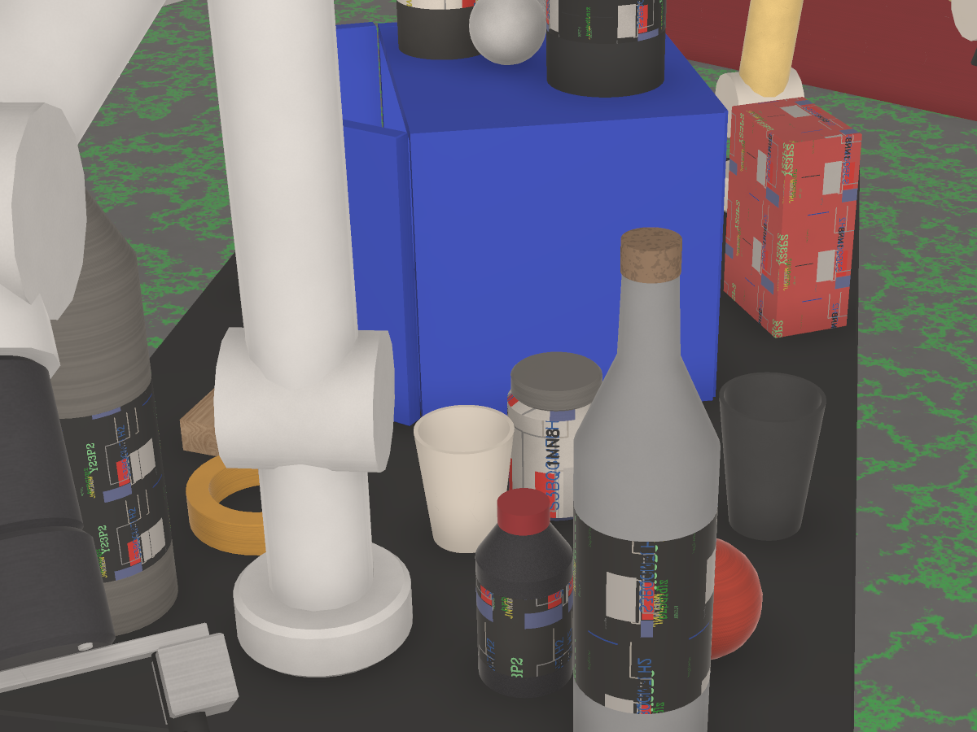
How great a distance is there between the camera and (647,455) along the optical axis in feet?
2.831

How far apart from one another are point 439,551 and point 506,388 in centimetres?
18.9

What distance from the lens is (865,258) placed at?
3.406 meters

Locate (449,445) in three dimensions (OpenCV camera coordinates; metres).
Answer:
(-0.026, 0.053, 1.162)

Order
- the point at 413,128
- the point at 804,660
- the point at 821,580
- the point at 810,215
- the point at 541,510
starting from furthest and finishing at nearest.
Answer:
the point at 810,215 > the point at 413,128 > the point at 821,580 > the point at 804,660 > the point at 541,510

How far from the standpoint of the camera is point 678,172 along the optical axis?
4.054ft

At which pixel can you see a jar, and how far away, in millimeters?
(549, 423), 1137 millimeters

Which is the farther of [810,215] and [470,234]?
[810,215]

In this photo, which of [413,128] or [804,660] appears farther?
[413,128]

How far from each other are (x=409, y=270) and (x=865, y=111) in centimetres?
313.4

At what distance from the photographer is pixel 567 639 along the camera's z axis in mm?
1007

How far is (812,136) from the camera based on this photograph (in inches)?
53.34

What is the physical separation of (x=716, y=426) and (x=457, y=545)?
0.252 m

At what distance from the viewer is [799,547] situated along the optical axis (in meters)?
1.143

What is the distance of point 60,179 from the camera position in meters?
0.666

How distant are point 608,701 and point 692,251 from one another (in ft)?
1.421

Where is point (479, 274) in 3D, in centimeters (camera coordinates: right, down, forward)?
(-0.6, -6.6, 125.1)

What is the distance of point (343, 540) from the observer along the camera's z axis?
101.5cm
